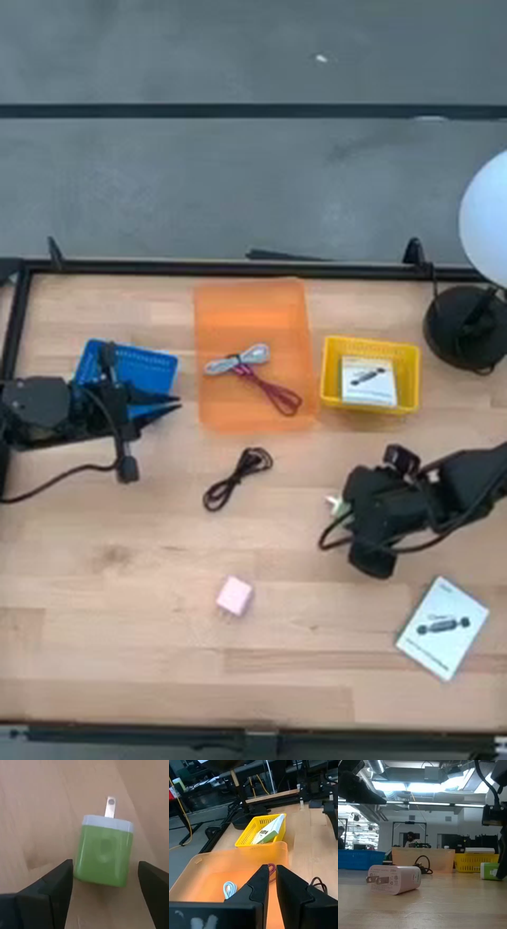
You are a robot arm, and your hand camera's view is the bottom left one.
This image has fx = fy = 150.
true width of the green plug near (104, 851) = 0.029 meters
